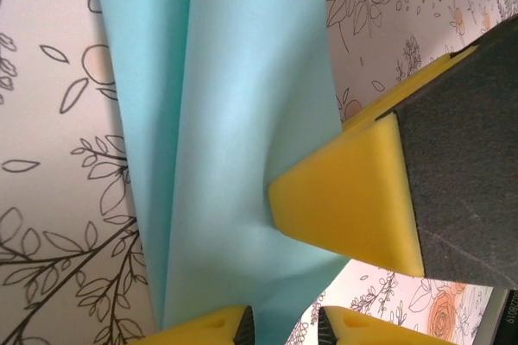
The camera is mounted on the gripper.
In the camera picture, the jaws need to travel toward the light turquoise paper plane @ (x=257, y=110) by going up.
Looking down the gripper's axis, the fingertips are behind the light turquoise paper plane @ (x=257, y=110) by 1.8 centimetres.
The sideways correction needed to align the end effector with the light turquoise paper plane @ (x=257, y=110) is 0.7 centimetres left.
